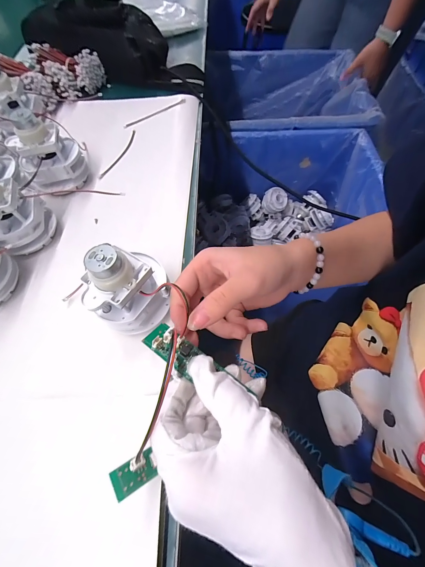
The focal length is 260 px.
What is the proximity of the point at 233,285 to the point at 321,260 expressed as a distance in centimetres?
9.4

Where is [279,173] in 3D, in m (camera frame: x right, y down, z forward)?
(0.197, -0.321, 0.747)

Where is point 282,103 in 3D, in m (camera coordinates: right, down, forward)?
(0.262, -0.670, 0.955)

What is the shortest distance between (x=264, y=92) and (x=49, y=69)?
804 millimetres

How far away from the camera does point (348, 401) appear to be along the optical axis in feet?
0.94

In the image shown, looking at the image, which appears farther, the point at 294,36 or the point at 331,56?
the point at 294,36

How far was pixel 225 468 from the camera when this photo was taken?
122mm

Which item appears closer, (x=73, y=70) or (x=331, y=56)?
(x=73, y=70)

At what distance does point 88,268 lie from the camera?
18.1cm

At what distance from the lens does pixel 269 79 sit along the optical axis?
917 millimetres

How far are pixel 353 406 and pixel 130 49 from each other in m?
0.61

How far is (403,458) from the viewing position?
204mm

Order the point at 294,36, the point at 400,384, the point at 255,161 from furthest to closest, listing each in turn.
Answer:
1. the point at 294,36
2. the point at 255,161
3. the point at 400,384

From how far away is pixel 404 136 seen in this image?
1353 millimetres

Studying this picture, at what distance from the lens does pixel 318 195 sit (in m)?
0.76

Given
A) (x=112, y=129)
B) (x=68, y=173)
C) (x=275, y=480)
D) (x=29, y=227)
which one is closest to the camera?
(x=275, y=480)

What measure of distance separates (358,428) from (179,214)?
0.37 meters

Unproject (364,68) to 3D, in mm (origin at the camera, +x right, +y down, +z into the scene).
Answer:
(460, -647, 771)

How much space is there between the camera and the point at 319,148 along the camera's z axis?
687 mm

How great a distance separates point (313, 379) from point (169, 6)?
798mm

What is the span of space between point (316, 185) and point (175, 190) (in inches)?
21.05

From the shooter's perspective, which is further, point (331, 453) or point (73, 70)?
point (73, 70)

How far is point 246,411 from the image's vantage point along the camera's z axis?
0.14 meters
